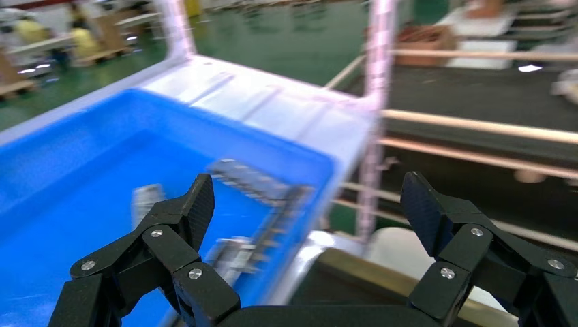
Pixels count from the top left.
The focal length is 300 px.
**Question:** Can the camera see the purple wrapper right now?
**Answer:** no

**Question:** Identify the one closer to the camera: the spot at pixel [409, 76] or the spot at pixel [141, 150].
**Answer:** the spot at pixel [141, 150]

